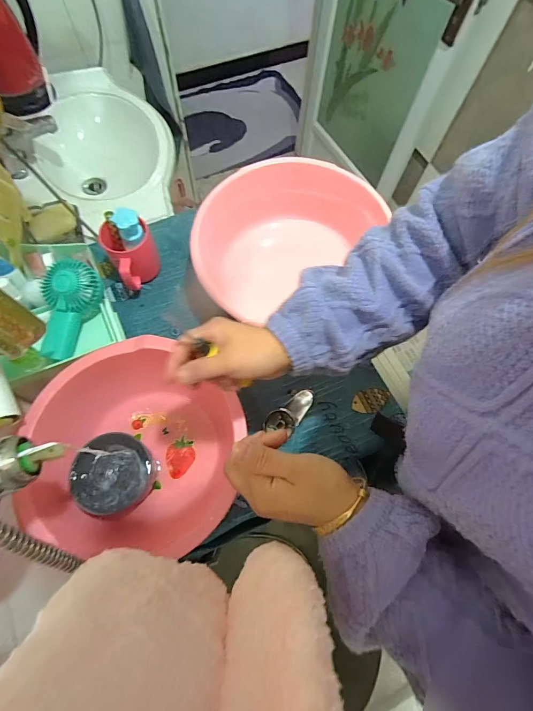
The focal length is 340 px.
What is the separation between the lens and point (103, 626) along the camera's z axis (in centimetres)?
13.2

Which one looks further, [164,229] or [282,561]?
[164,229]

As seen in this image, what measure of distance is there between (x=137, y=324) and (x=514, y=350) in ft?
1.905

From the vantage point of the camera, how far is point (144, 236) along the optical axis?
583 mm

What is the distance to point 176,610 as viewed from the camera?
0.562 feet

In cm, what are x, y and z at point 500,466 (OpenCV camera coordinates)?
(12.6, 6.0, 18.3)

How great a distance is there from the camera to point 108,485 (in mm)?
472

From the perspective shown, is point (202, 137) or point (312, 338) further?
point (202, 137)

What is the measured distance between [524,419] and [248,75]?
8.292 ft

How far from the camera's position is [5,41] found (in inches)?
29.56

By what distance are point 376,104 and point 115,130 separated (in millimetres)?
890

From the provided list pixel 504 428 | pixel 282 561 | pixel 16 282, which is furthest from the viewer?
pixel 16 282

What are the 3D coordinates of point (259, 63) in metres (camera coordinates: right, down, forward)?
(-0.040, -1.751, 2.055)

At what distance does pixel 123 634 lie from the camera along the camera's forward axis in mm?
132

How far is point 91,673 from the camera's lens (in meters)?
0.108

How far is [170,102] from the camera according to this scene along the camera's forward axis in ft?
3.920

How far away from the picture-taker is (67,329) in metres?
0.483

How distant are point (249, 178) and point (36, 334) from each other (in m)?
0.432

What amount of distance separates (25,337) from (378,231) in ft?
1.295

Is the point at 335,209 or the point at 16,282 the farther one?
the point at 335,209

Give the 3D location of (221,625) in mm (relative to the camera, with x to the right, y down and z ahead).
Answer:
(-26, 159, 201)

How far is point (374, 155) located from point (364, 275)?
1282 millimetres

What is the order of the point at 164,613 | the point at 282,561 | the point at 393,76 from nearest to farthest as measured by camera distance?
the point at 164,613 → the point at 282,561 → the point at 393,76
